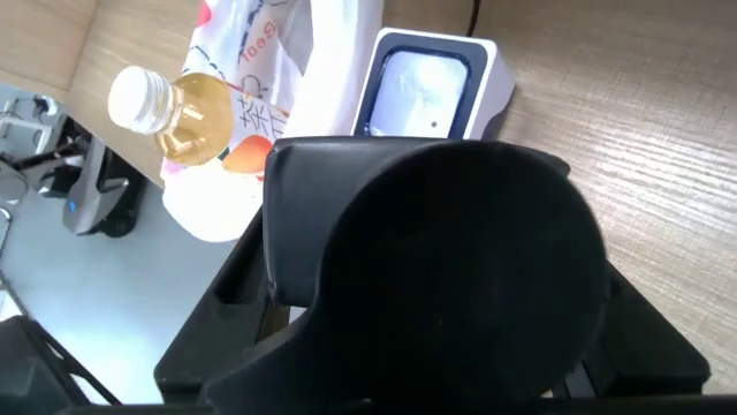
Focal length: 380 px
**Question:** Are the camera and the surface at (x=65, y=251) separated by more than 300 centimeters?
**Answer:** Nope.

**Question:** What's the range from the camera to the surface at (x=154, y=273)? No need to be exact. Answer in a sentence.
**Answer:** I'd say 166 centimeters.

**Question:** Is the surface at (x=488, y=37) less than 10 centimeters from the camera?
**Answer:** Nope.

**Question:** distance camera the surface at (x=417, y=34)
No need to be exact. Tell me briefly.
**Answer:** About 28 centimeters.

